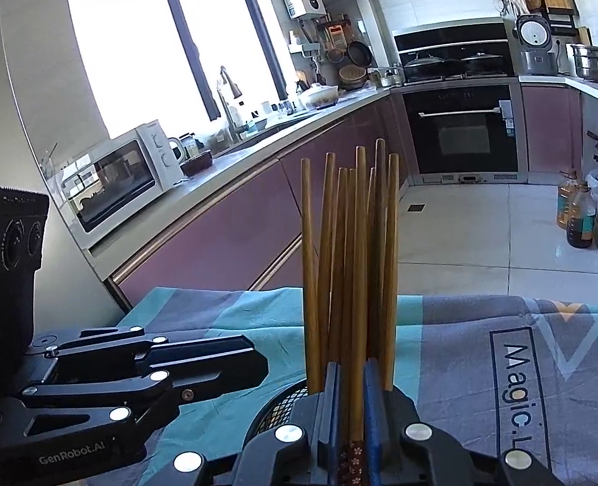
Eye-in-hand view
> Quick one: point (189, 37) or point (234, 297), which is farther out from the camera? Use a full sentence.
Between point (234, 297) and point (189, 37), the more distant from the lens is point (189, 37).
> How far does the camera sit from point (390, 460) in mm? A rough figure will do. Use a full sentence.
Point (390, 460) is at a depth of 59 millimeters.
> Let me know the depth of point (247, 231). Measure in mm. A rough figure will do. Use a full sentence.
The range from the camera to point (247, 231) is 1019 millimeters.
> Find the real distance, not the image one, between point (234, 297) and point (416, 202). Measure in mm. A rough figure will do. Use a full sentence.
From point (234, 297) to point (416, 202) it is 1908 millimeters.
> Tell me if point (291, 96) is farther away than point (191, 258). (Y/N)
Y
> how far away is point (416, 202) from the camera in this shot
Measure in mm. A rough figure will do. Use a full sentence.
In this image, the depth of point (416, 202) is roughly 2092 millimeters.
